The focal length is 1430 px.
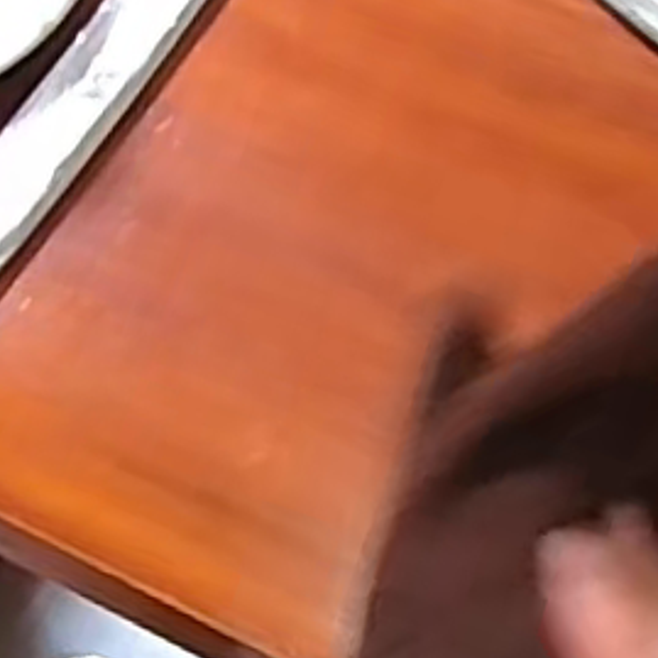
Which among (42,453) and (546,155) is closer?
(42,453)

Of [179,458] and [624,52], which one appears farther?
[624,52]

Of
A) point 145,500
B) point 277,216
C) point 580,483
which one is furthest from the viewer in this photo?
point 277,216

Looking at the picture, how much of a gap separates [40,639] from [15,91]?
75.4 centimetres

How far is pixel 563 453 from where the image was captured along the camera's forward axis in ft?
0.876

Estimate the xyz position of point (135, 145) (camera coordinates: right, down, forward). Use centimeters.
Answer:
(-5.5, -5.3, 40.9)

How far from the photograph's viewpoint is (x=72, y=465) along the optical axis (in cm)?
36.8

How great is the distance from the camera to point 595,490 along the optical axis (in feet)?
0.905

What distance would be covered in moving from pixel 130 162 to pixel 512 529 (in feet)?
0.623

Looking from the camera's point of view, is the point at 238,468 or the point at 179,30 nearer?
the point at 238,468

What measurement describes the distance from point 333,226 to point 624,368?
0.482ft

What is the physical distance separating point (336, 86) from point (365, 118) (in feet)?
0.046

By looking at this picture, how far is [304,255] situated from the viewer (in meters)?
0.397

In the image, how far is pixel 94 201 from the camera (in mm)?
401

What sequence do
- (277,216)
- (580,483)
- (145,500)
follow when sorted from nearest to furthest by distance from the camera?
(580,483) → (145,500) → (277,216)

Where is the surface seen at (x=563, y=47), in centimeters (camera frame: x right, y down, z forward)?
(7.1, -8.5, 42.7)

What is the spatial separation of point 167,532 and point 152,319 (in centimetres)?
5.8

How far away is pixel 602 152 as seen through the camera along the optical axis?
1.349 feet

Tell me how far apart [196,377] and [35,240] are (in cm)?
6.2

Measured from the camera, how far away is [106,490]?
0.366m

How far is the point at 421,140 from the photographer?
1.358 ft

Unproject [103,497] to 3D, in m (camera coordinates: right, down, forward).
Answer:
(-0.057, 0.042, 0.365)

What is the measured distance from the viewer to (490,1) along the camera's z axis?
436 mm
